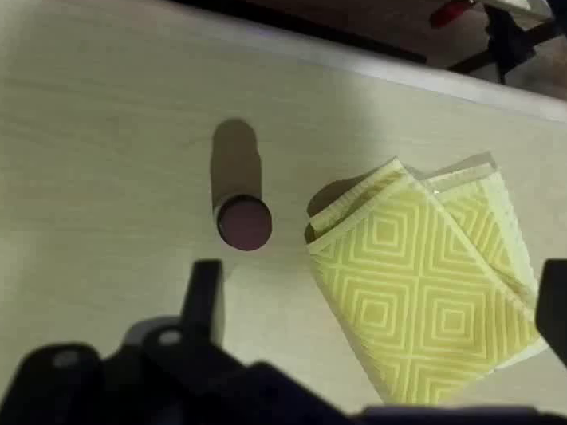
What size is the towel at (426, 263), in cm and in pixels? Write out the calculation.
Physical size ≈ 22.9 cm
Edges: (378, 169), (483, 375)
Size in pixels = √((483 - 378)² + (375 - 169)²) = 231 px
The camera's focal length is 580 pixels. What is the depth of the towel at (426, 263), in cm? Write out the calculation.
Distance from the camera = focal length × physical size / size in pixels = 580 × 22.9 / 231 = 57.5 cm
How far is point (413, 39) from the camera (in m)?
1.458
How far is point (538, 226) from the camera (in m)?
0.605
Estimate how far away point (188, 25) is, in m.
0.537
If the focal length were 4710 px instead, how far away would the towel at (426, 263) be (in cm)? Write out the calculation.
Distance from the camera = focal length × physical size / size in pixels = 4710 × 22.9 / 231 = 466.9 cm
